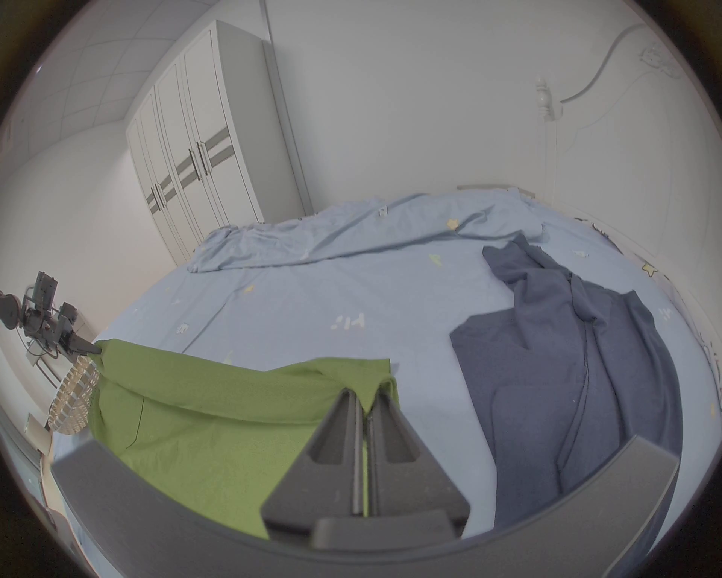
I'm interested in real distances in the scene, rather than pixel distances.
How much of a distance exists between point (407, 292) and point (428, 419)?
19.8 centimetres

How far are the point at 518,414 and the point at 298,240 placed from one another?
585 mm

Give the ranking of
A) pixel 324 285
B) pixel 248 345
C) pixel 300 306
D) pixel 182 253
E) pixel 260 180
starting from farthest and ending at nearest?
1. pixel 182 253
2. pixel 260 180
3. pixel 324 285
4. pixel 300 306
5. pixel 248 345

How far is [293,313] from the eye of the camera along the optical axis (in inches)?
12.79

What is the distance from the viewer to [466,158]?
1045 mm

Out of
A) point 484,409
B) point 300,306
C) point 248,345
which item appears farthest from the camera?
point 300,306

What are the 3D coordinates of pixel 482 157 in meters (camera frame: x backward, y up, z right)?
(-1.008, 0.875, 0.808)

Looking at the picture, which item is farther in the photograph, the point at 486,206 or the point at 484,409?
the point at 486,206

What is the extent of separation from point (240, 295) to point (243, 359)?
22.4cm

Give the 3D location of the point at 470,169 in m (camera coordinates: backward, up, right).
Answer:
(-1.077, 0.806, 0.739)

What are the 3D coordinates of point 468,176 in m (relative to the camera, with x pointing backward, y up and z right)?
(-1.106, 0.766, 0.736)

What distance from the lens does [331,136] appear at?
116.0 cm

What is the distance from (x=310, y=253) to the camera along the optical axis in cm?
49.1

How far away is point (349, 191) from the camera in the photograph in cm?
139.2

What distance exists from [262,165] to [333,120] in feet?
1.908

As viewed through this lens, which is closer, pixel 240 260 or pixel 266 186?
pixel 240 260

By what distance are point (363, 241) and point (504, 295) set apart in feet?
1.086

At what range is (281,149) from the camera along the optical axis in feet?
3.931

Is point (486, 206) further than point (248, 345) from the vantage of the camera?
Yes

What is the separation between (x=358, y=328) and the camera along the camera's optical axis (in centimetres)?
26.7

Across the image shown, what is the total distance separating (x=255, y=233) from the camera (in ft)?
2.151

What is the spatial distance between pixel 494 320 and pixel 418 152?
1.322 m

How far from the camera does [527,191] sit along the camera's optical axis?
826 millimetres
